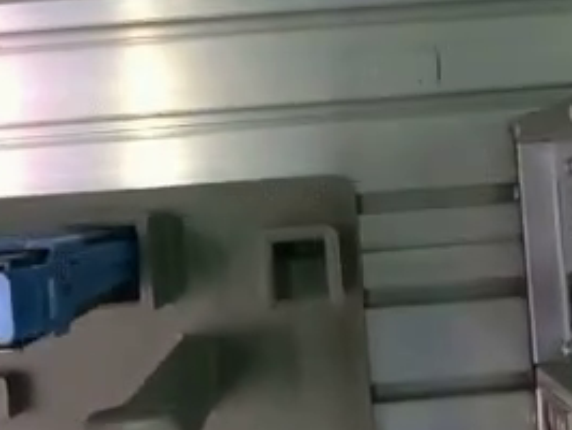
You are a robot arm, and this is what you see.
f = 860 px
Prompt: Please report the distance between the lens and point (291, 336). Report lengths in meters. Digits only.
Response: 0.36

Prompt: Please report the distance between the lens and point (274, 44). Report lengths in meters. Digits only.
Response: 0.36

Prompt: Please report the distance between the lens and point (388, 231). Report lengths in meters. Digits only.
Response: 0.36

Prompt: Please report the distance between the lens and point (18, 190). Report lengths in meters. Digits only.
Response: 0.36

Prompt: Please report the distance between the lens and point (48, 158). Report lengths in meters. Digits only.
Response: 0.36

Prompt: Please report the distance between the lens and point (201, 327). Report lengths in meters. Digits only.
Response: 0.36

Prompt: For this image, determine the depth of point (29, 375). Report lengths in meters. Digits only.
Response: 0.36

